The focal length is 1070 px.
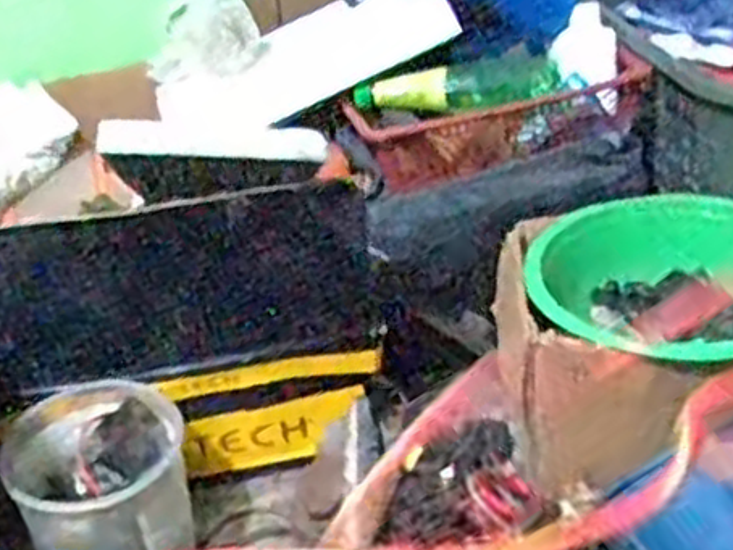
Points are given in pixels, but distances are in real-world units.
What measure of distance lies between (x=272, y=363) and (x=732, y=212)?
0.491 metres

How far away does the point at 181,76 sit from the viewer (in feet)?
3.945

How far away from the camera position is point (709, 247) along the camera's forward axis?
3.673 ft

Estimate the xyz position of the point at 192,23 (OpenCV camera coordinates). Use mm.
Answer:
(-196, -284, 1185)

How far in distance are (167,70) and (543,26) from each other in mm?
432

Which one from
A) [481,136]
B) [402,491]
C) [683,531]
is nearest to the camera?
[683,531]

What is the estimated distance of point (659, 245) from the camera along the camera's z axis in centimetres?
112.7

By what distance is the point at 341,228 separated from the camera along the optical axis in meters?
1.135

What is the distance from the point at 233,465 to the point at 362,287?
23.2 centimetres

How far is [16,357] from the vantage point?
983 millimetres

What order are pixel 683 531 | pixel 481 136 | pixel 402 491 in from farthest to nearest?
pixel 481 136
pixel 402 491
pixel 683 531

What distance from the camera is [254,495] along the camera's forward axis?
44.29 inches

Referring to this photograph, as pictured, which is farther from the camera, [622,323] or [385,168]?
[385,168]

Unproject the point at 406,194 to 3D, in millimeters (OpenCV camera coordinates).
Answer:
(44, -92, 1212)

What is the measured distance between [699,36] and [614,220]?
0.969ft

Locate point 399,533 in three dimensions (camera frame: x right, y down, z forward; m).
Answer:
(0.030, 0.244, 1.021)

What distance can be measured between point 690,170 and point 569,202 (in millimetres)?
132

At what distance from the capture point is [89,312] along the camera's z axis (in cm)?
101.6

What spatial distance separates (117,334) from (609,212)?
515 mm

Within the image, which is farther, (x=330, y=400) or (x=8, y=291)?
(x=330, y=400)

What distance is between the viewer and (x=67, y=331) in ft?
3.306

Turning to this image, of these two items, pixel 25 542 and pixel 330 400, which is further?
pixel 330 400

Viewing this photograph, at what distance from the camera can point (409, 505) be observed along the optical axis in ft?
3.431
